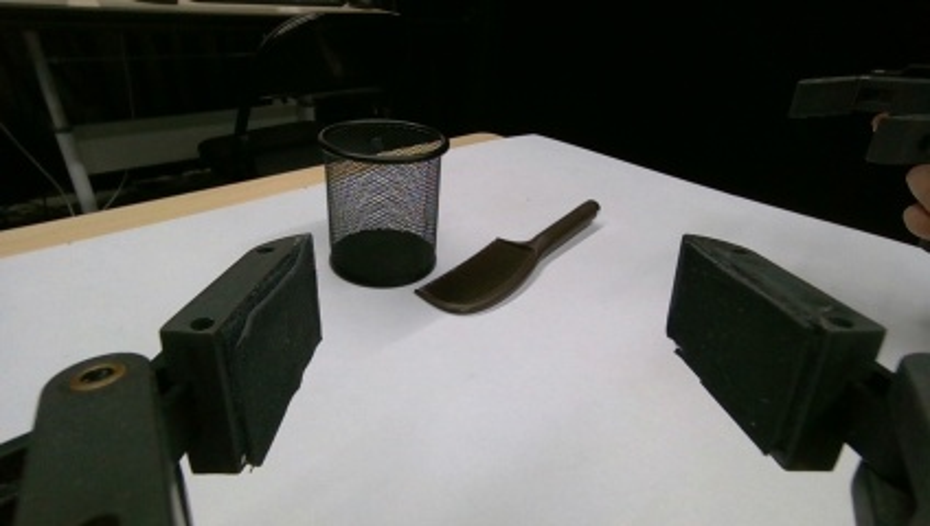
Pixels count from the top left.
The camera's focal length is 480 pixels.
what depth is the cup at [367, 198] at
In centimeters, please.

31.0 centimeters

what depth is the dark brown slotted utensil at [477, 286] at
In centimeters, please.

34.8 centimeters

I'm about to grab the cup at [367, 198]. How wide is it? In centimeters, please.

7.5 centimeters

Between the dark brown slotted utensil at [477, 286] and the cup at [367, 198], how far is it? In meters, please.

0.101 meters

